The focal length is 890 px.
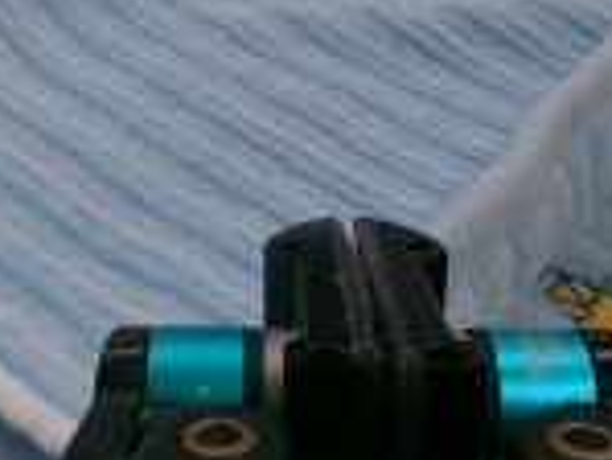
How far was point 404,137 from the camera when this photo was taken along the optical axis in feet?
0.801

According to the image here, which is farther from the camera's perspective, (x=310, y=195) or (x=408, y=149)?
(x=408, y=149)

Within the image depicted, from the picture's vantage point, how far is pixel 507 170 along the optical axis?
0.191m

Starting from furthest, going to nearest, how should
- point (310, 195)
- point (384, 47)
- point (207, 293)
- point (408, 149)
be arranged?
point (384, 47) → point (408, 149) → point (310, 195) → point (207, 293)

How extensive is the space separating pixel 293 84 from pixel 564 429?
19.0 cm

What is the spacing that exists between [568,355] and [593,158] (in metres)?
0.139

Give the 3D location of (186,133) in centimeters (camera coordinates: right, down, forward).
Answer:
(-3.1, -2.4, 22.5)

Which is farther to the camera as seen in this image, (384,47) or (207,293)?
(384,47)

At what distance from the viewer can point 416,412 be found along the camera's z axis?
0.262 ft

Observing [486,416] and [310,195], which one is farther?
[310,195]

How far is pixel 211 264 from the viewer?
0.191m

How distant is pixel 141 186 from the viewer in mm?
206

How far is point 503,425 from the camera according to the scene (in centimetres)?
8.2

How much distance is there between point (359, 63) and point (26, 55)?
9.7 cm

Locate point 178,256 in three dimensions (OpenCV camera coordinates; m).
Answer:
(-0.028, 0.006, 0.190)

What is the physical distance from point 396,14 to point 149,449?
0.241 meters

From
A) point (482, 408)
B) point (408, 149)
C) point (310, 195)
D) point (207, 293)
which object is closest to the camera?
point (482, 408)

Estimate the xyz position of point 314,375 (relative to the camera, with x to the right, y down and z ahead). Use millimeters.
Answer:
(1, 13, 82)

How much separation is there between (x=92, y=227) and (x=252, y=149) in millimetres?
51

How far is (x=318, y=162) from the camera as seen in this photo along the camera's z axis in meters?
0.228

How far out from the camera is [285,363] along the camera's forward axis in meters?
0.083

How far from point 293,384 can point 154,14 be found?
20.7 centimetres

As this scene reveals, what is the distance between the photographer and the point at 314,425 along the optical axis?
82 millimetres
